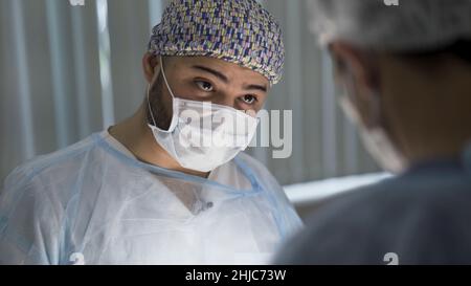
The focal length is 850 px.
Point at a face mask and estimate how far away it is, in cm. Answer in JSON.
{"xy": [203, 132], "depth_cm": 107.2}
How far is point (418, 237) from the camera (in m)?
0.688
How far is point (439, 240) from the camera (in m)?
0.685
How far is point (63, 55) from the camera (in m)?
1.319
